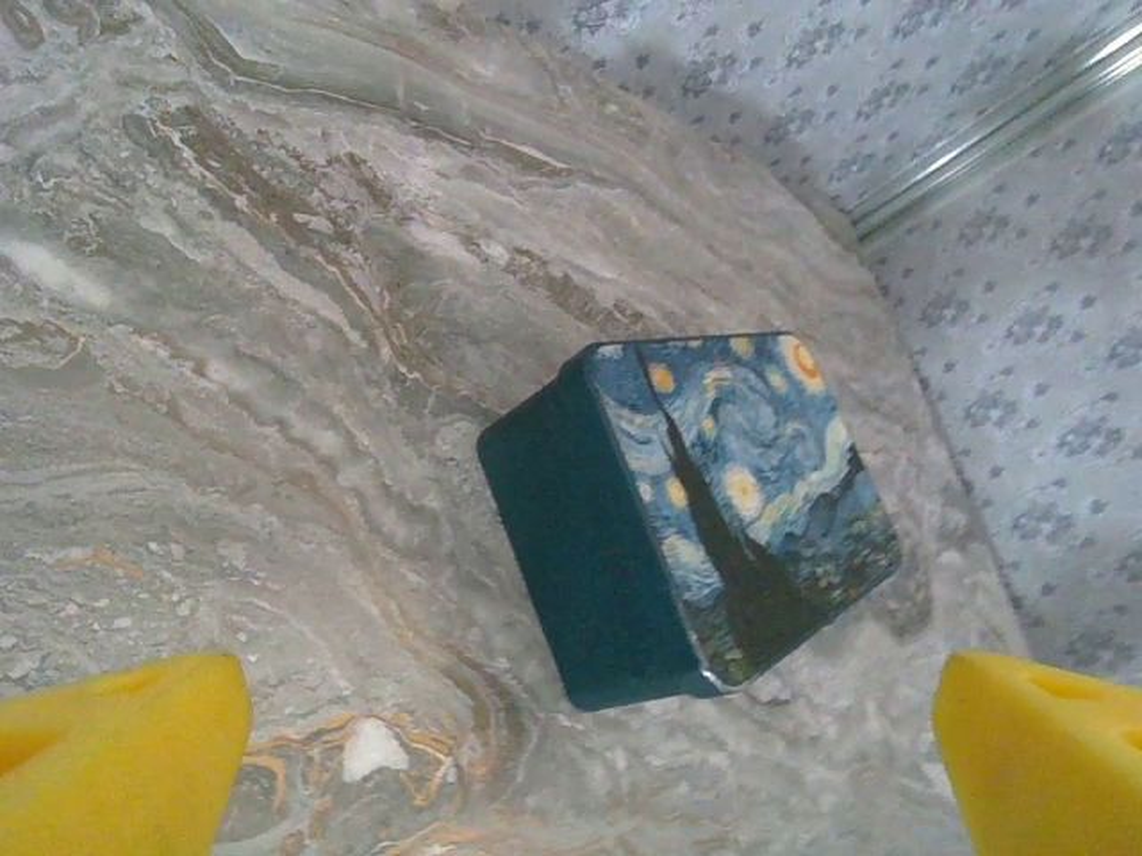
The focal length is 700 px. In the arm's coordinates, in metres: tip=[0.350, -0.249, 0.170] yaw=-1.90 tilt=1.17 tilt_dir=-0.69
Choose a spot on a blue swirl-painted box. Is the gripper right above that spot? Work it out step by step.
Blue swirl-painted box: at (691, 509)
Spot straight below the gripper: (236, 793)
Gap right in the picture ~ 0.109 m
Gap up in the picture ~ 0.093 m
Picture right, in the arm's axes = (cos(yaw), sin(yaw)) = (cos(-1.90), sin(-1.90)) = (-0.323, -0.946)
Picture up, in the arm's axes = (-sin(yaw), cos(yaw)) = (0.946, -0.323)
Move = gap right * picture right + gap up * picture up = 0.109 * (-0.323, -0.946) + 0.093 * (0.946, -0.323) = (0.053, -0.133) m
New position = tip + move = (0.350, -0.249) + (0.053, -0.133) = (0.403, -0.382) m
Distance to move = sqrt(0.053**2 + (-0.133)**2) = 0.143 m
Lined up (within 0.02 m)? 0.143 >= 0.02, so no
